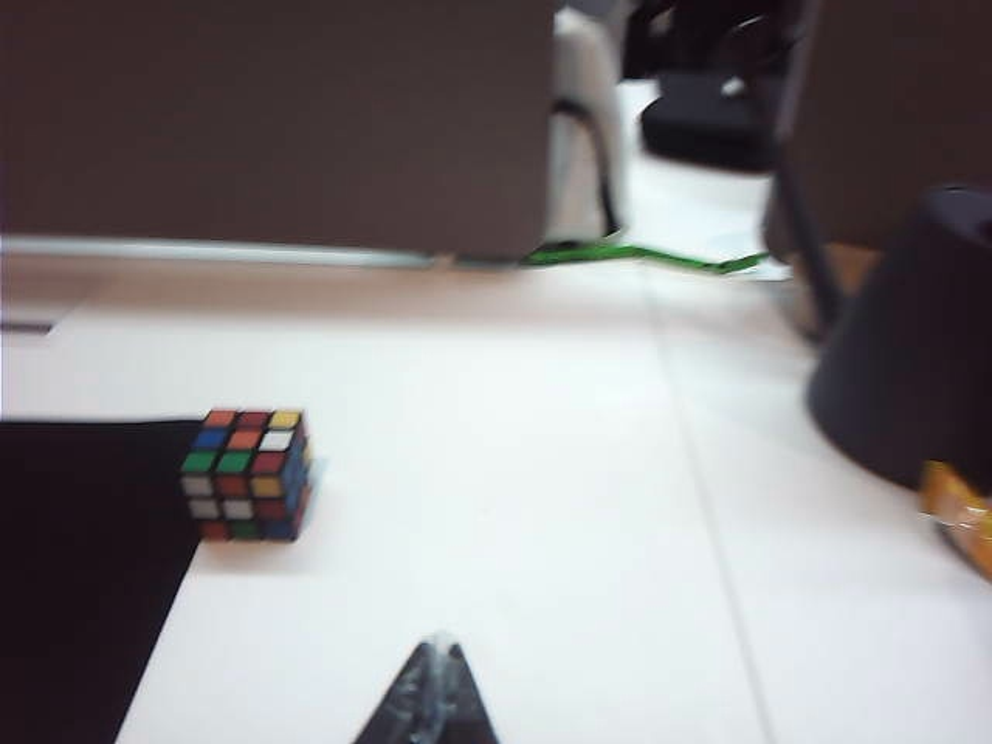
Input: From the camera, how far is the cube?
A: 1912 mm B: 397 mm C: 181 mm D: 871 mm
Output: B
Input: Verify: width of the cube > 50 mm?
A: Yes B: No
Output: A
